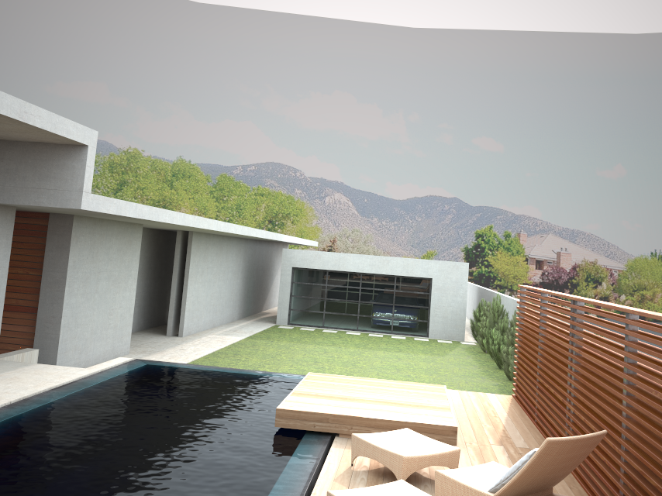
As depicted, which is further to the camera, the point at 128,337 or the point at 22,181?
the point at 128,337

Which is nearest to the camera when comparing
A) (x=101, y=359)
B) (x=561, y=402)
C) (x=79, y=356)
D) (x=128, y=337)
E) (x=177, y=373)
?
(x=561, y=402)

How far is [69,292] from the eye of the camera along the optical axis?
42.1ft

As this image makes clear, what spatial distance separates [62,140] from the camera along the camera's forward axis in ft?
31.2

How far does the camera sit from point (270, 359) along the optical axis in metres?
16.8

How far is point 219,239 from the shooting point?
22442mm

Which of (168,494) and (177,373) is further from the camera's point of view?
(177,373)

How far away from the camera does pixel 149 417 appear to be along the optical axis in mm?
8007

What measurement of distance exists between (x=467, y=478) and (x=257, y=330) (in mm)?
17537

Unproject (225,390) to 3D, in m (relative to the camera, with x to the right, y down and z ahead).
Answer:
(-1.47, 1.97, 9.77)

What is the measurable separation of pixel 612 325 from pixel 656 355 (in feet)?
3.85

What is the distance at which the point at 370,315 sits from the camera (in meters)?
25.2

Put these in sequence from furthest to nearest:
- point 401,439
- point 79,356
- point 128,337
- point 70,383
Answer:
point 128,337 → point 79,356 → point 70,383 → point 401,439

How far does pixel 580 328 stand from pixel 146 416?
193 inches

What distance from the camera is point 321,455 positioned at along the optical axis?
703 cm

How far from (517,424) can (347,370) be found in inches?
288

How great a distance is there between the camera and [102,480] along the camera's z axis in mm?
5862

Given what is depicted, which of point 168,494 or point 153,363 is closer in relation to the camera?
point 168,494

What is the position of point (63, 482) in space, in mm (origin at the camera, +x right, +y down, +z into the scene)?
(-2153, 1880, 5764)

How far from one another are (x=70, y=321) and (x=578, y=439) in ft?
33.9

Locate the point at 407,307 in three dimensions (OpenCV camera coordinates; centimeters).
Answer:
(276, 212, 2501)

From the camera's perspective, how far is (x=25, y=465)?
6092mm

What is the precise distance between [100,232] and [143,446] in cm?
781
